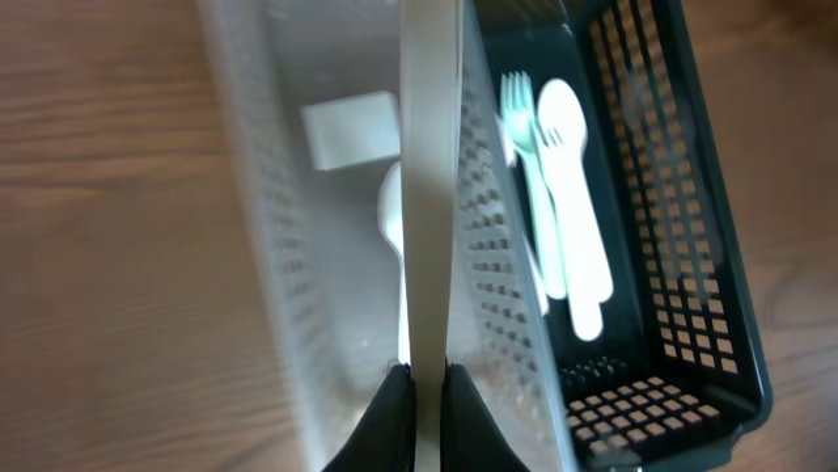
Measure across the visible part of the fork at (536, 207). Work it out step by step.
True size ≈ 16.0 cm
Endpoints: (511, 74), (553, 297)
Apparent size = sqrt((553 - 511)^2 + (297 - 74)^2) = 227 px
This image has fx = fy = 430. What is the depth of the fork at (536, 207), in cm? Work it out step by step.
Distance = focal length * true size / apparent size = 430 * 16.0 / 227 = 30.3 cm
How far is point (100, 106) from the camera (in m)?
0.269
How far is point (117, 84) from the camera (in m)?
0.271
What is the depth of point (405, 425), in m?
0.068
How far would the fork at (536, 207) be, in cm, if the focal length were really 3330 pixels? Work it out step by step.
Distance = focal length * true size / apparent size = 3330 * 16.0 / 227 = 234.7 cm
